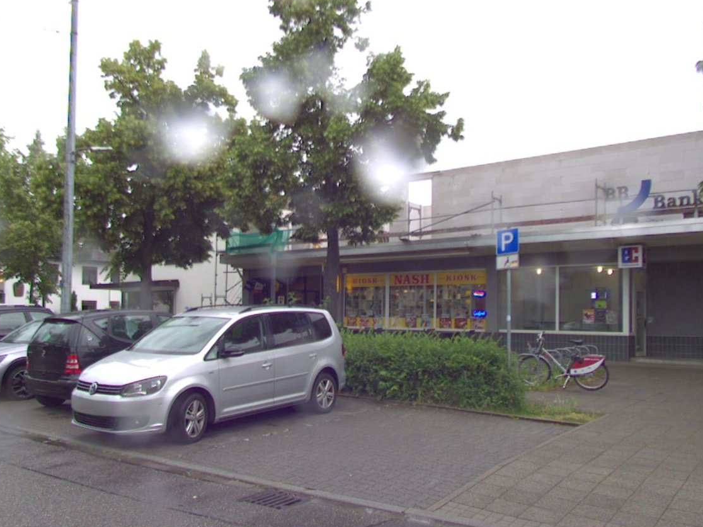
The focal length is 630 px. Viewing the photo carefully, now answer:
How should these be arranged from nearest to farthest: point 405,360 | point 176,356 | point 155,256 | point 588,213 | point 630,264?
point 176,356 → point 405,360 → point 630,264 → point 588,213 → point 155,256

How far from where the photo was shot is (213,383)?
7598mm

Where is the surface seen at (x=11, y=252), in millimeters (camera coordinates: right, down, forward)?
(-15715, -527, 27935)

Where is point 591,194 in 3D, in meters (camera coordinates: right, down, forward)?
(7.14, -2.00, 19.53)

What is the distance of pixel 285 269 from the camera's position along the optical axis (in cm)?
2697

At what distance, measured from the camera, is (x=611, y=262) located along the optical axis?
19.5 metres

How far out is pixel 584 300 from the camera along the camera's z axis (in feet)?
65.7

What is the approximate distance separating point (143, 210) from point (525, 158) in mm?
13385

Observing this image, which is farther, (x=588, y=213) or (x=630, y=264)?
(x=588, y=213)

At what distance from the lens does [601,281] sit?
22912mm

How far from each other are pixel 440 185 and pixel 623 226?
6578 mm

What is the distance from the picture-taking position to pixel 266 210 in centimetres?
1870

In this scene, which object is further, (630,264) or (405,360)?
(630,264)

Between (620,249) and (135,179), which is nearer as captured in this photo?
(620,249)

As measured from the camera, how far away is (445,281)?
22613mm

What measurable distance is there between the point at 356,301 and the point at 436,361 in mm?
14621

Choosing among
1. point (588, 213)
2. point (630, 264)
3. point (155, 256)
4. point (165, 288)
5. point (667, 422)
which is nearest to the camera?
point (667, 422)

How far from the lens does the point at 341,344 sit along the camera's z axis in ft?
32.5

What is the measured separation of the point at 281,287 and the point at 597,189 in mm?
13423

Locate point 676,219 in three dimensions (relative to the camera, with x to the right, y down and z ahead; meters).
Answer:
(8.90, -1.16, 18.16)

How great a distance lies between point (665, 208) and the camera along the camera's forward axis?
59.8 ft

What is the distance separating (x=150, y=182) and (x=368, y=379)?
14.6 meters

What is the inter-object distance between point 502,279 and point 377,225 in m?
6.95
